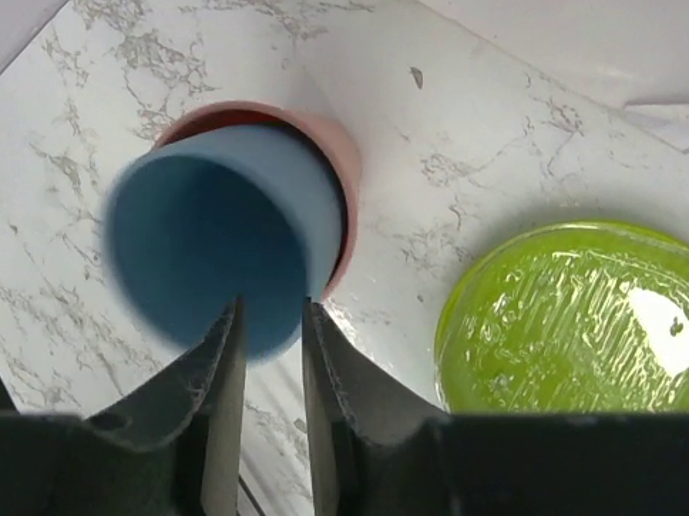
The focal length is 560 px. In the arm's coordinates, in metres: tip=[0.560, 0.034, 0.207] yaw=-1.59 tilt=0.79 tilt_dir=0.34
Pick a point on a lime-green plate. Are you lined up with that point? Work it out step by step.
Lime-green plate: at (582, 316)
Where the gripper would land if lowered straight down: (384, 228)
Error right in the picture ≈ 0.106 m
Error up in the picture ≈ -0.041 m
Picture right, in the arm's axes = (cos(yaw), sin(yaw)) = (cos(-1.59), sin(-1.59)) = (-0.019, -1.000)
Picture up, in the arm's axes = (-sin(yaw), cos(yaw)) = (1.000, -0.019)
Move = error right · picture right + error up · picture up = 0.106 · (-0.019, -1.000) + (-0.041) · (1.000, -0.019) = (-0.043, -0.105) m
Target = tip + move = (0.560, 0.034) + (-0.043, -0.105) = (0.517, -0.071) m
Length of the move = √((-0.043)² + (-0.105)²) = 0.113 m
Lined up (within 0.02 m)? 0.113 ≥ 0.02, so no
